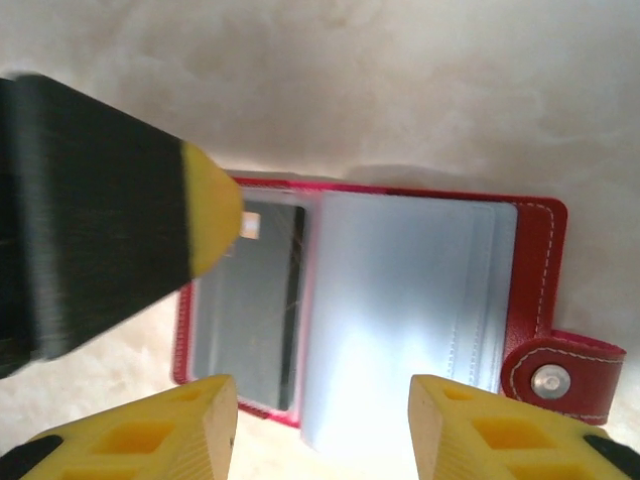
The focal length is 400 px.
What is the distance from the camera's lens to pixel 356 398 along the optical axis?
0.146 m

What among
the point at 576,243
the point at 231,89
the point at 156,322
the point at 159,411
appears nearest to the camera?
the point at 159,411

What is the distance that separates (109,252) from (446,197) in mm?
106

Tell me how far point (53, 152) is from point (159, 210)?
0.025 meters

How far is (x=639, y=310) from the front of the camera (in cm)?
11.4

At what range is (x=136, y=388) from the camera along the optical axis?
8.83 inches

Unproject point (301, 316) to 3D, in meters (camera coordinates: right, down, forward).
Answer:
(-0.007, 0.031, 0.159)

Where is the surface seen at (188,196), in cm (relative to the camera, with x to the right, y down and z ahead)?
(-3.4, -1.1, 10.1)

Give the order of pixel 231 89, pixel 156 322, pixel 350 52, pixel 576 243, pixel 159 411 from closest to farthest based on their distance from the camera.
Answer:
pixel 159 411 → pixel 576 243 → pixel 350 52 → pixel 231 89 → pixel 156 322

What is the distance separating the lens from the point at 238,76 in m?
0.180

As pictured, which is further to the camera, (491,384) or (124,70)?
(124,70)

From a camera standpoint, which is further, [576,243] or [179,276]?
[576,243]

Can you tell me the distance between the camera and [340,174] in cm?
15.8

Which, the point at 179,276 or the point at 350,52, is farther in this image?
the point at 350,52

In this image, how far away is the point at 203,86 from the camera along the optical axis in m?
0.190

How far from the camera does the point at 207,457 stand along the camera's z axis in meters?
0.072

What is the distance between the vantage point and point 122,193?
0.091m

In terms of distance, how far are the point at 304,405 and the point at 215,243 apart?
83 mm

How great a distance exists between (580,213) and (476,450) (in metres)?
0.092

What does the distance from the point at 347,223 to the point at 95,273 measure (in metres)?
0.084

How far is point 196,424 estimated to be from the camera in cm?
6.8

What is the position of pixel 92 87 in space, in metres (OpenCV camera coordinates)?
(-0.134, -0.090, 0.231)

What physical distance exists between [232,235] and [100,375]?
17.8 centimetres
